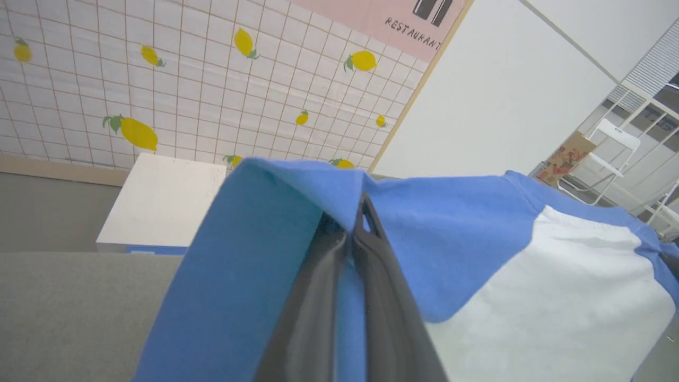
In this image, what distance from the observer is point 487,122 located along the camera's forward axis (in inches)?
46.22

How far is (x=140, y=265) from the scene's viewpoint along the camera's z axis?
312 millimetres

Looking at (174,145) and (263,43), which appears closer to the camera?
(263,43)

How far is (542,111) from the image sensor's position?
1.20 m

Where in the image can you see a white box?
[159,197]

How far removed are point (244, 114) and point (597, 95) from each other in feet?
5.30

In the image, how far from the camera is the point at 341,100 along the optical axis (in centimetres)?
72.8

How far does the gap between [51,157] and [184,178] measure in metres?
0.34

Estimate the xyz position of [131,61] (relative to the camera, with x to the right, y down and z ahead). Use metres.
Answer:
(-0.444, -0.256, 0.548)

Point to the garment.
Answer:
(451,228)

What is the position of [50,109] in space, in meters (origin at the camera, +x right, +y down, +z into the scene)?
(-0.662, -0.162, 0.568)

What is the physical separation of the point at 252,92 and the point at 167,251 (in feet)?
1.36

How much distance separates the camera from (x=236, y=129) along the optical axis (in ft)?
2.34

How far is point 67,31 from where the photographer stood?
1.587 ft

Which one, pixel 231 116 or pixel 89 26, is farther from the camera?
pixel 231 116

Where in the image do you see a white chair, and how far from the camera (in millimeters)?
[618,133], 2269 millimeters

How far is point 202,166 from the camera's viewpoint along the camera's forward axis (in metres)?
0.75

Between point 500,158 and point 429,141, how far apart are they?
494 mm

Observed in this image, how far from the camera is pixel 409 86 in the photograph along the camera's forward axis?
747 millimetres

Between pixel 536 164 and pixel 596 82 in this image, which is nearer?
pixel 596 82
